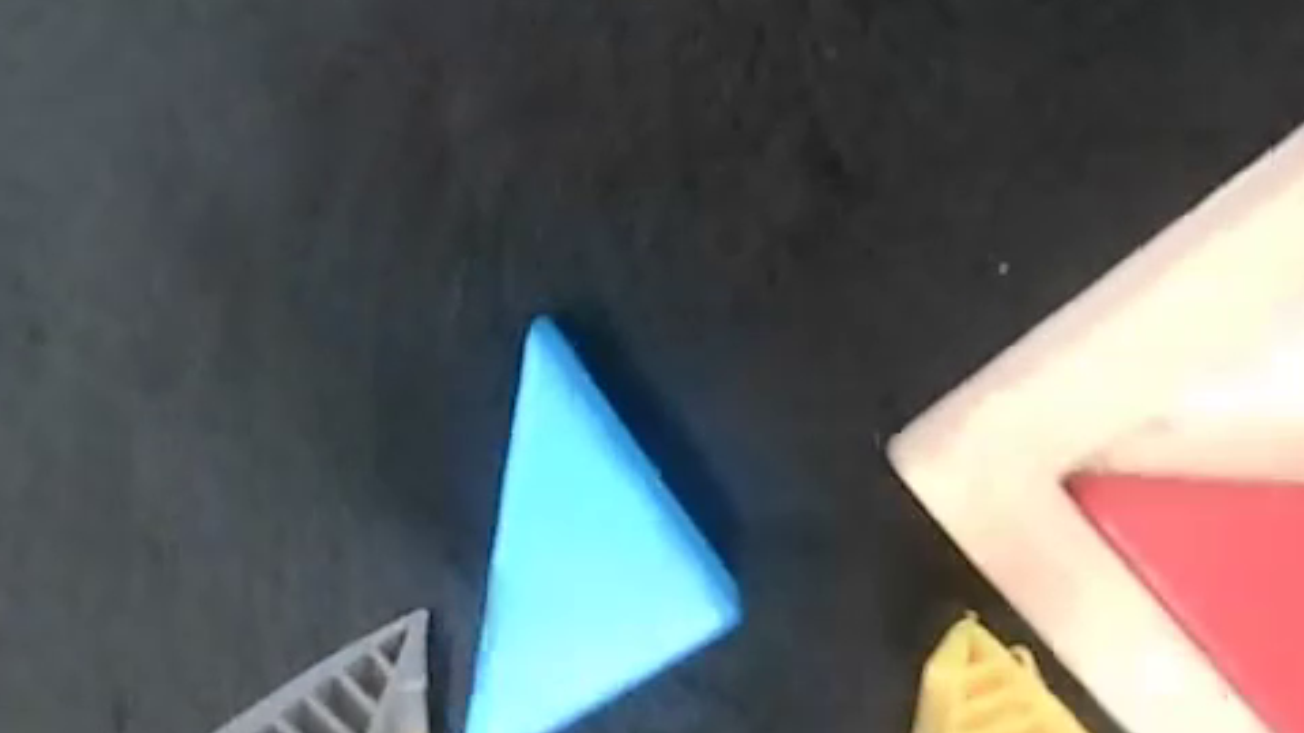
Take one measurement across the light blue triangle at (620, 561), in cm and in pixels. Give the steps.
Physical span ≈ 2.3 cm
Endpoints: (492, 543), (737, 579)
Span in pixels = √((737 - 492)² + (579 - 543)²) = 248 px
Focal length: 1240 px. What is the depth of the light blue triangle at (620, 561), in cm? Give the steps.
Depth = focal length · physical span / span in pixels = 1240 · 2.3 / 248 = 11.5 cm
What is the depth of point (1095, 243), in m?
0.106
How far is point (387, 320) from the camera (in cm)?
11.8
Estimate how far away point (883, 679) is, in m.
0.121
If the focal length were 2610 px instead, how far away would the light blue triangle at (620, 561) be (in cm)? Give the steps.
Depth = focal length · physical span / span in pixels = 2610 · 2.3 / 248 = 24.2 cm
